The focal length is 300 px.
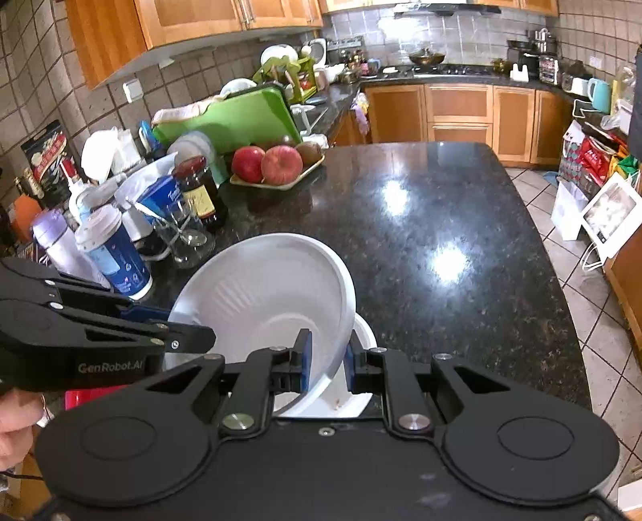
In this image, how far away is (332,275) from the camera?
0.162 m

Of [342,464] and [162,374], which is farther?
[162,374]

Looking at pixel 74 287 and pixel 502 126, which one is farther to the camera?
pixel 502 126

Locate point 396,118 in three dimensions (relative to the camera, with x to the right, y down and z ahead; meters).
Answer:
(0.600, -1.286, 2.396)

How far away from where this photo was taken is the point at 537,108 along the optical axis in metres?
1.905

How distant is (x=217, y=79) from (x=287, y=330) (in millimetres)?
1723

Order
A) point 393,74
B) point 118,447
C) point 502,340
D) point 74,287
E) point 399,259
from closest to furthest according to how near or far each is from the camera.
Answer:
point 118,447
point 74,287
point 502,340
point 399,259
point 393,74

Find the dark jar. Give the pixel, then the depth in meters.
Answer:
(201, 188), 0.484 meters

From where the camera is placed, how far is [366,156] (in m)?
0.647

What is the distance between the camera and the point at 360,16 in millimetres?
2202

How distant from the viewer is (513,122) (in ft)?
6.864

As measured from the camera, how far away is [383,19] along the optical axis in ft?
7.166

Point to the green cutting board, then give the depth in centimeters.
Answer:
(241, 116), 67.5 centimeters

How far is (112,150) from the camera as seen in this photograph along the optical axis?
466 millimetres

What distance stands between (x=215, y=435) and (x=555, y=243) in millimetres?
2278

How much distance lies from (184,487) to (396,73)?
2.955m

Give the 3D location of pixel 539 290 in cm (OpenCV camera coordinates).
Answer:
(25.7, 3.4, 29.8)

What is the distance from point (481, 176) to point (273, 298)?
1.587ft

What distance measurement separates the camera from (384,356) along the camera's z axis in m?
0.092
